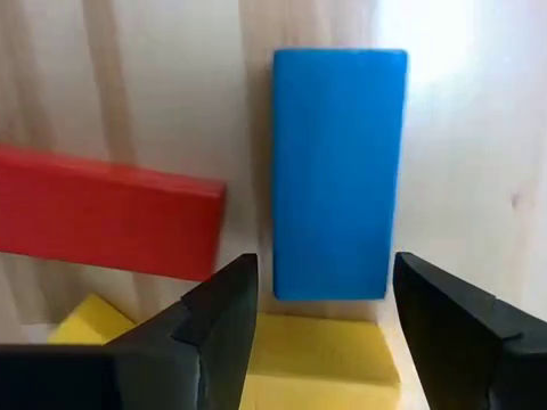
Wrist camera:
**What's the actual width across the blue block at (337, 171), in cm? Answer in JSON.**
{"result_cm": 2.9}

**What is the length of the blue block at (337, 171) at its widest or tallest, whichever is longer, in cm? Answer in JSON.**
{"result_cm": 6.0}

**How far away does the red block at (67, 216) sit from the point where this was shot, in cm? Answer in JSON.**
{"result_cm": 10.4}

**I'm wondering how far the yellow block at (318, 346) is from the red block at (67, 216). Answer in cm. Answer in JSON.**
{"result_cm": 8.4}

**So how far away from us is the blue block at (337, 171) in this picture, in cm? Answer in JSON.**
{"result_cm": 8.6}

